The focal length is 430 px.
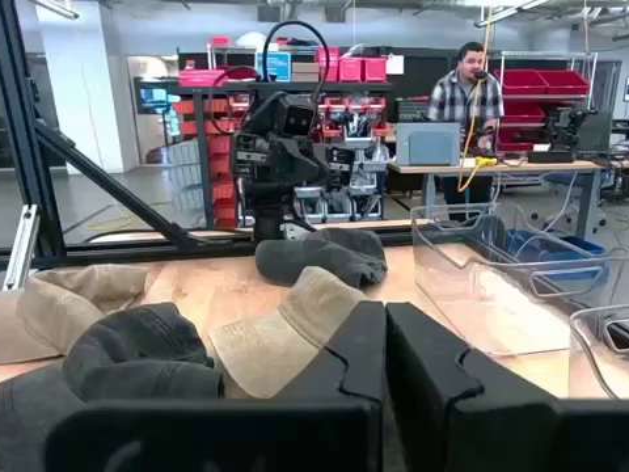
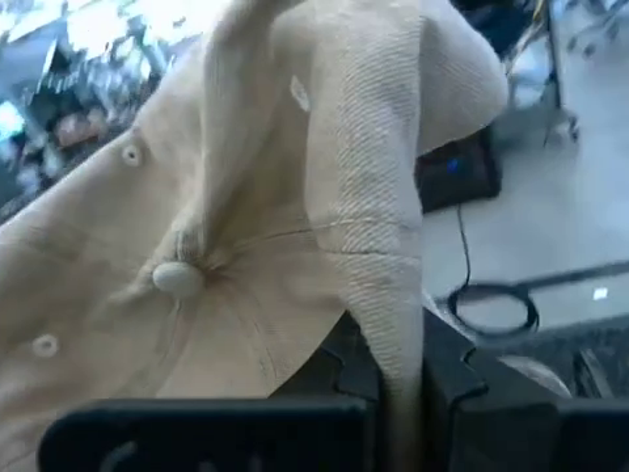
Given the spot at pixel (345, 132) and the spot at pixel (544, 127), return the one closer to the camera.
the spot at pixel (345, 132)
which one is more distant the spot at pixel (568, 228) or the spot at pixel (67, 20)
the spot at pixel (67, 20)
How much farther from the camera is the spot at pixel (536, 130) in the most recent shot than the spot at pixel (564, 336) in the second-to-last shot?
2.1 m
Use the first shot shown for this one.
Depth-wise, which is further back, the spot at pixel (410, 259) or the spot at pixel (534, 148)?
the spot at pixel (534, 148)
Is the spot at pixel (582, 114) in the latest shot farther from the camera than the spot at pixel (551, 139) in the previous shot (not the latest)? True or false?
false
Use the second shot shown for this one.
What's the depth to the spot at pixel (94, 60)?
3.7 m
